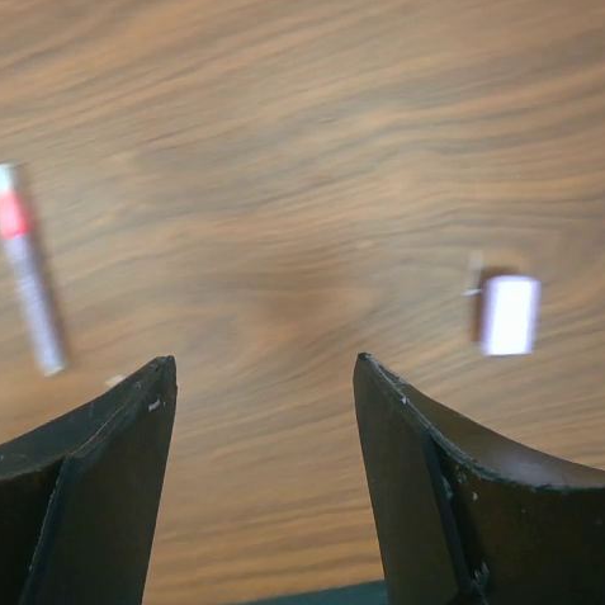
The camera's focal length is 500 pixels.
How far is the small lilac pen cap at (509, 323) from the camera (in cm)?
26.3
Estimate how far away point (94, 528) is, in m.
0.082
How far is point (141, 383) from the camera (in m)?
0.117
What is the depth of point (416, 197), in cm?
26.1
